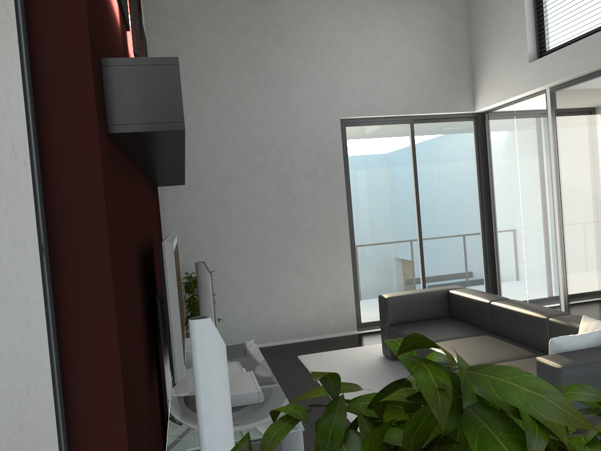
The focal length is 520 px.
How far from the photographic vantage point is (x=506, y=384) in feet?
1.07

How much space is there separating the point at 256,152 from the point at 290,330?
2185 mm

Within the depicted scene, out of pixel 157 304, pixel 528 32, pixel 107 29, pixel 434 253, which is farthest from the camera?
pixel 434 253

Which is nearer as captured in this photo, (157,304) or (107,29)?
(107,29)

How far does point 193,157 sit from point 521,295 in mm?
4350

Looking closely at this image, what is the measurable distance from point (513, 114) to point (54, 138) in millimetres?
5772

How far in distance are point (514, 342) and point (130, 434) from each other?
3287mm

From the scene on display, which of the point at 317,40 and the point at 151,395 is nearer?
the point at 151,395

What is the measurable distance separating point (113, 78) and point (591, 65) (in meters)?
4.54

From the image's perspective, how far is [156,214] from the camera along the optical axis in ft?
17.3

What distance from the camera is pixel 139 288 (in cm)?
283

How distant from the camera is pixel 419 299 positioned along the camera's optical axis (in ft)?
17.3

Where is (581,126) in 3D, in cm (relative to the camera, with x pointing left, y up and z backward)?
(-284, 100, -527)

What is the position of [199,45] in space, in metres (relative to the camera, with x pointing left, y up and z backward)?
(1.17, 2.10, -6.07)

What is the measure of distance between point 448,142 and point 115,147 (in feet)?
17.9

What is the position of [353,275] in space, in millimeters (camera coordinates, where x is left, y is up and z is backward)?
(-668, -630, -6617)

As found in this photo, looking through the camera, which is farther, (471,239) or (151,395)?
(471,239)

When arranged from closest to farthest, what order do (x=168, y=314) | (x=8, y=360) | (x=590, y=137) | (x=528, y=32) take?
(x=8, y=360) → (x=168, y=314) → (x=590, y=137) → (x=528, y=32)

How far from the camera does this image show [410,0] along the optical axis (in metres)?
6.63

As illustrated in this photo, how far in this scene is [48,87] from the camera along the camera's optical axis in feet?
5.92

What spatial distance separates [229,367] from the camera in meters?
4.06

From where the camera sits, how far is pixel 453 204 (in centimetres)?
694

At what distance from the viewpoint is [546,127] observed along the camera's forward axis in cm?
578
